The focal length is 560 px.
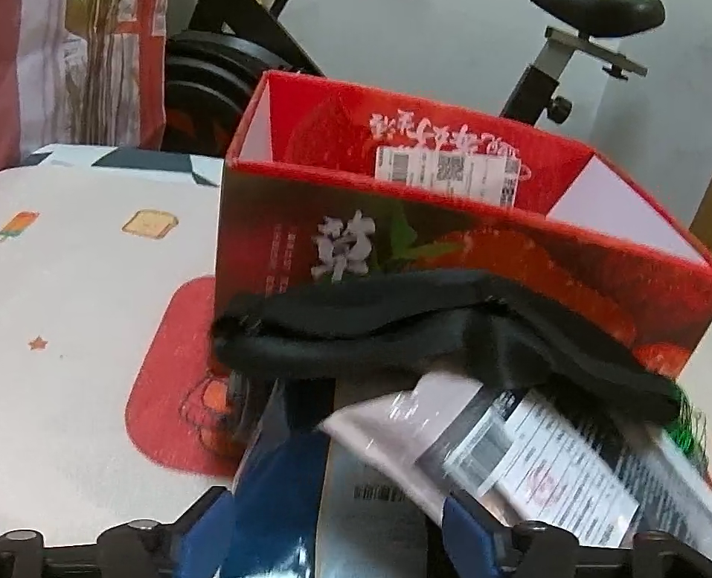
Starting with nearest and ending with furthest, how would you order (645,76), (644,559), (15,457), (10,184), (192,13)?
(644,559) < (15,457) < (10,184) < (192,13) < (645,76)

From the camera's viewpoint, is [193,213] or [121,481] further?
[193,213]

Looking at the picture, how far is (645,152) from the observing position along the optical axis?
96.1 centimetres

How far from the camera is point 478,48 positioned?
114.6cm

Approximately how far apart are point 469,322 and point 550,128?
120.8 cm

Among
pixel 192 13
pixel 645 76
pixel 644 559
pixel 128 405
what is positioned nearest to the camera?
pixel 644 559

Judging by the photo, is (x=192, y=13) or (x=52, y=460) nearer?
(x=52, y=460)

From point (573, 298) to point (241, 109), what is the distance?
0.807m

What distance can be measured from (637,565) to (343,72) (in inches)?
48.74

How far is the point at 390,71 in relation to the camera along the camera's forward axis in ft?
3.881

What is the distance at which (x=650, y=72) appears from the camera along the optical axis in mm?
963

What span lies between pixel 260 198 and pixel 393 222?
62mm

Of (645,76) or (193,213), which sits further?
(645,76)

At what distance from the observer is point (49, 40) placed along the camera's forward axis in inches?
19.59

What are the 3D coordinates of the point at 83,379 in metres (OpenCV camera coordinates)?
(-0.151, 0.047, 0.279)

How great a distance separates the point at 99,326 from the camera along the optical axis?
1.044 ft

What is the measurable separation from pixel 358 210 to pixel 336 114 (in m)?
0.218

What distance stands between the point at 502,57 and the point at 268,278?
3.579 ft

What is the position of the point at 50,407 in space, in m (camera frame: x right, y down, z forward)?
(-0.161, 0.058, 0.256)

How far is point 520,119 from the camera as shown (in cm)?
96.1

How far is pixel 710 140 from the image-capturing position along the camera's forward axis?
0.744 m

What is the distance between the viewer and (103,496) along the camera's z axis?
0.729 feet

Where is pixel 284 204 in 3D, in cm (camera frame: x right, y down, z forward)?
(-3.2, -3.9, 25.1)
